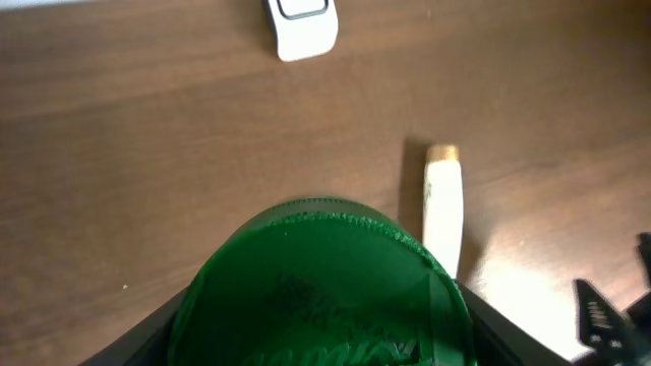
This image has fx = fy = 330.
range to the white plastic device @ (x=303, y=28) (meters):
0.449
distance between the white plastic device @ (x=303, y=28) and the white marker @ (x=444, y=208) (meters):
0.319
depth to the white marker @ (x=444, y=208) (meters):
0.473
